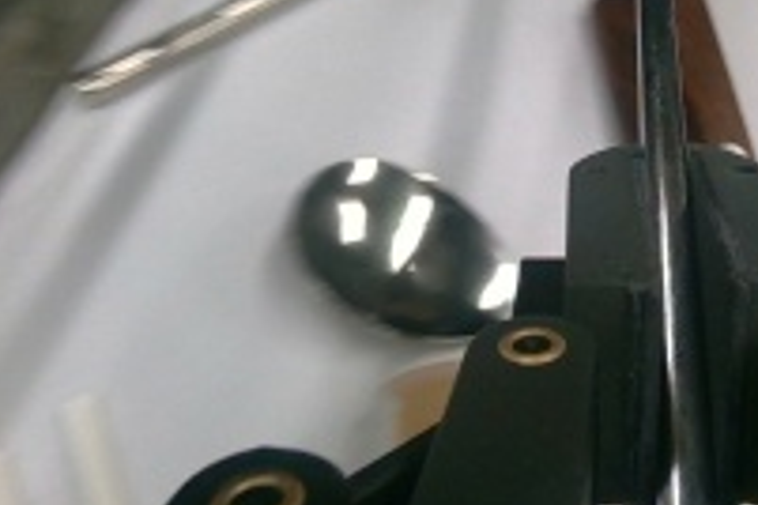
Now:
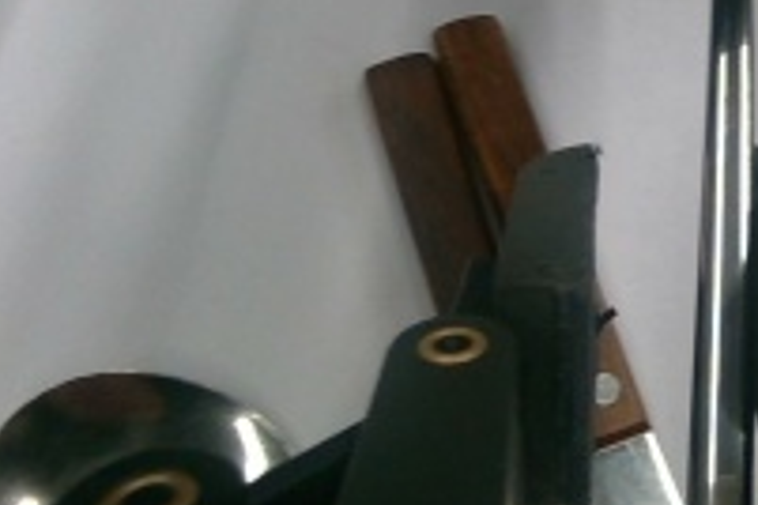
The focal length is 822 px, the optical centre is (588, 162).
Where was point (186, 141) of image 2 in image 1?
[447, 23]
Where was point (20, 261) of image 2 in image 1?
[315, 80]
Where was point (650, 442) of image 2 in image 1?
out of view
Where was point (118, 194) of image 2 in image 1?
[392, 49]
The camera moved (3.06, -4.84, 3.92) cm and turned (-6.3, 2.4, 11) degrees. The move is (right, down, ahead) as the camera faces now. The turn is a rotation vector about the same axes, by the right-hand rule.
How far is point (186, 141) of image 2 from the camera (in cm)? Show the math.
Same point in image 1: (447, 23)
Lens distortion: small
Corrected for the turn = (447, 23) rotated by (6.3, -2.4, -11) degrees = (374, -39)
Shift in x = 374 − 186 = 188 px
Pixels from centre = 374 − 588 = -214 px
Depth = (focal length × move right − pixels from centre × move ahead) / shift = (822 × 3.06 − (-214) × 3.92) / 188 = (2515.32 − (-838.88)) / 188 = 3354.2 / 188 = 17.8 cm
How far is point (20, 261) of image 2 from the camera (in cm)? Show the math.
Same point in image 1: (315, 80)
Lens distortion: small
Corrected for the turn = (315, 80) rotated by (6.3, -2.4, -11) degrees = (252, 45)
Shift in x = 252 − 20 = 232 px
Pixels from centre = 252 − 588 = -336 px
Depth = (focal length × move right − pixels from centre × move ahead) / shift = (822 × 3.06 − (-336) × 3.92) / 232 = (2515.32 − (-1317.12)) / 232 = 3832.44 / 232 = 16.5 cm
